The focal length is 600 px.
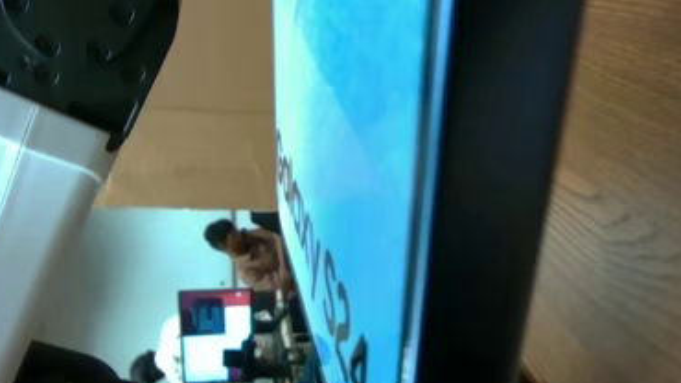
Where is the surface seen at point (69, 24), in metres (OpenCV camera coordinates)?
(-0.082, -0.050, 0.185)

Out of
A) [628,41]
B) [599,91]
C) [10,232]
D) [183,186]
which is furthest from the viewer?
[183,186]

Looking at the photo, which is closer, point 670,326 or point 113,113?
point 113,113

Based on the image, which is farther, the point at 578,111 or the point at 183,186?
the point at 183,186

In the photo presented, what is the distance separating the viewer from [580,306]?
469mm

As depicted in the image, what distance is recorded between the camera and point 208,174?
3.073 ft

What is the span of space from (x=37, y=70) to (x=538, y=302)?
461 millimetres

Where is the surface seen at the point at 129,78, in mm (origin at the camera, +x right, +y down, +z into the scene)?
(-68, -36, 197)

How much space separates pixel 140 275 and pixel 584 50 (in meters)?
3.747

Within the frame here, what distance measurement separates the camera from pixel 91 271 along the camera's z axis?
3820 mm

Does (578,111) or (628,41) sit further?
(578,111)

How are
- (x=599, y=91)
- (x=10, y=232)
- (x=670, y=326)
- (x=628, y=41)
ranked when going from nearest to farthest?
(x=10, y=232), (x=670, y=326), (x=628, y=41), (x=599, y=91)

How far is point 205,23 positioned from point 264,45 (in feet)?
0.290

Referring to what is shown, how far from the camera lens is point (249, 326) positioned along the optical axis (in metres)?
3.311

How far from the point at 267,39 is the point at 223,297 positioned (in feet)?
8.736

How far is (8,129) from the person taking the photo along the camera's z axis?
0.641ft

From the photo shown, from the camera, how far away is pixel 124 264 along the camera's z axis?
384.9 centimetres

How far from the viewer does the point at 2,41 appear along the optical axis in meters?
0.184

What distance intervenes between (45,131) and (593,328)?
0.407m

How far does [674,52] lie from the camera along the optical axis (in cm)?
37.7

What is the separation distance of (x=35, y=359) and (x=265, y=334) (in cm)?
303.4

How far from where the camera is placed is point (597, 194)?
1.483 ft

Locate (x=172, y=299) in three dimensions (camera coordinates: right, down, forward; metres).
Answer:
(-1.094, 0.704, 3.861)
